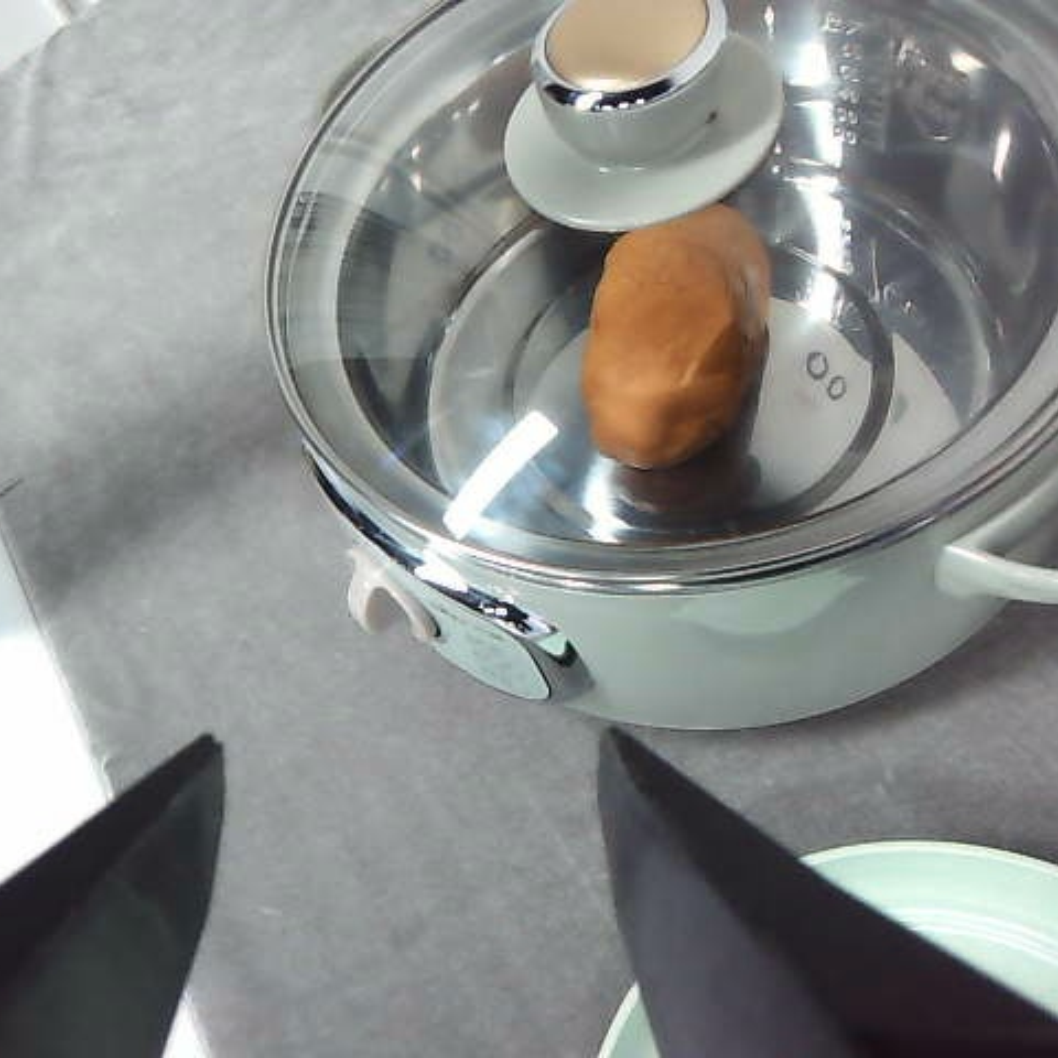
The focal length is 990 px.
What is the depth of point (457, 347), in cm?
39.5
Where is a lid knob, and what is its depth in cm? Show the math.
Position in the image: (631, 67)
Opposite edges: (510, 115), (781, 115)
Span in pixels = 781 - 510 = 271 px
Real span ~ 6.9 cm
Distance = focal length * real span / span in pixels = 990 * 6.9 / 271 = 25.2 cm
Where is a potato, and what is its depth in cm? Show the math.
Position in the image: (679, 331)
Opposite edges: (588, 332), (769, 341)
Span in pixels = sqrt((769 - 588)**2 + (341 - 332)**2) = 181 px
Real span ~ 5.9 cm
Distance = focal length * real span / span in pixels = 990 * 5.9 / 181 = 32.3 cm
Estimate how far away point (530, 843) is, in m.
0.351
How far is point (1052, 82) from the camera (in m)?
0.270
